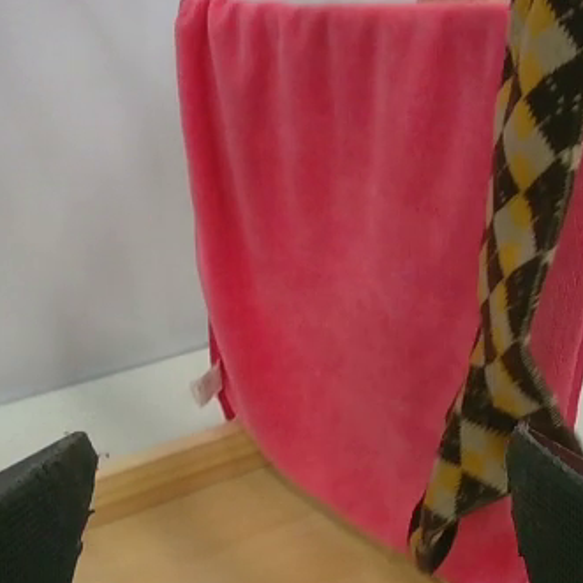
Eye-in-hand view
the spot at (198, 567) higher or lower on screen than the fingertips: Lower.
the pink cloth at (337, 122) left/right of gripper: Right.
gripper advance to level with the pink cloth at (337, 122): 22.7 centimeters.
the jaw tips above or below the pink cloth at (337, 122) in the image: Below.
